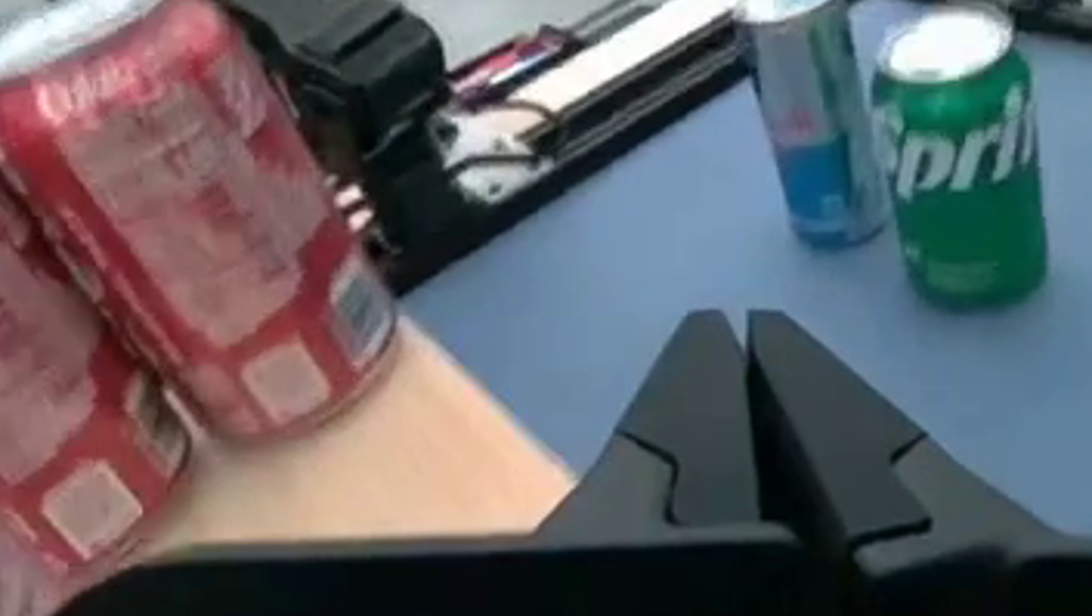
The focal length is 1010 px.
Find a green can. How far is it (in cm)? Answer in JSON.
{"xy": [951, 82], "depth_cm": 39.1}
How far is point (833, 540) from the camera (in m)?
0.068
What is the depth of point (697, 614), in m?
0.037
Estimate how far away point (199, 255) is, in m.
0.243
